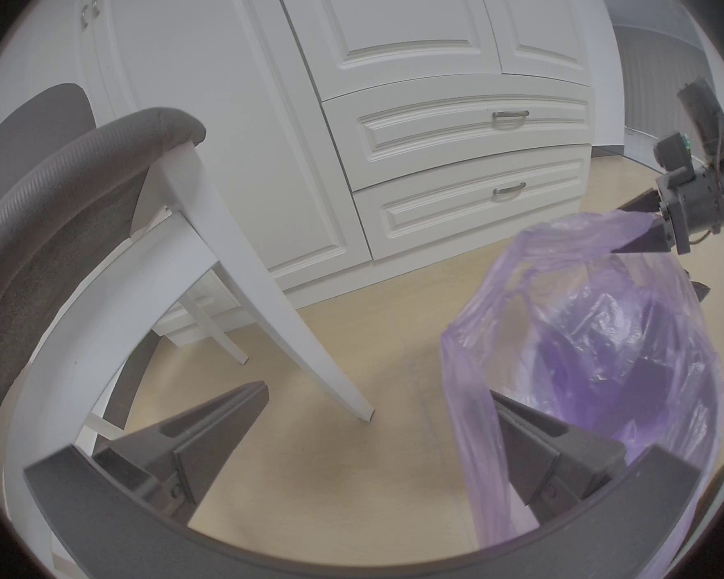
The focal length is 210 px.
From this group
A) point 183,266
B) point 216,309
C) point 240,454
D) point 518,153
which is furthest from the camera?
point 216,309

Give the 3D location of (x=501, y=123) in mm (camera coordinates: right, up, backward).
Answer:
(312, 366, -337)

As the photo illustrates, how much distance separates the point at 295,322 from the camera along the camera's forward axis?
175mm

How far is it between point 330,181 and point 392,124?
0.165 m

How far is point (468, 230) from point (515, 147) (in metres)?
0.247

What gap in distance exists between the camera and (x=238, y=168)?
1.110ft

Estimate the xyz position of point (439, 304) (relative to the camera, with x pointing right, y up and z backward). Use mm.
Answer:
(179, -36, -477)

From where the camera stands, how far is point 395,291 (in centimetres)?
55.1

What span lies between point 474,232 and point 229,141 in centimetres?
61.2

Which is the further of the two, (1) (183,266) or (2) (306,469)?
(2) (306,469)

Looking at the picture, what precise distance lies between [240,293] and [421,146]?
0.426 m

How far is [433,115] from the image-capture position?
326 mm

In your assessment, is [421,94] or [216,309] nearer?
[421,94]

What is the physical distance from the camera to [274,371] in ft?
1.539

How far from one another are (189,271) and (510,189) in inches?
24.92

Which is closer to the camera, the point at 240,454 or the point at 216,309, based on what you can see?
the point at 240,454

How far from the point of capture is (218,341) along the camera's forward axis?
1.458ft

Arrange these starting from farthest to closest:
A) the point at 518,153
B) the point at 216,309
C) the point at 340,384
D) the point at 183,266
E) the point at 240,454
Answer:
the point at 216,309, the point at 518,153, the point at 240,454, the point at 340,384, the point at 183,266

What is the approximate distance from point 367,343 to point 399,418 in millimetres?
175

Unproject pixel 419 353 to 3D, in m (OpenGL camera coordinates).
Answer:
(0.113, -0.127, -0.406)

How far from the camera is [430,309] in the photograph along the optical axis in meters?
0.476

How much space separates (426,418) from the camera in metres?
0.313

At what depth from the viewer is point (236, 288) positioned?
0.430ft
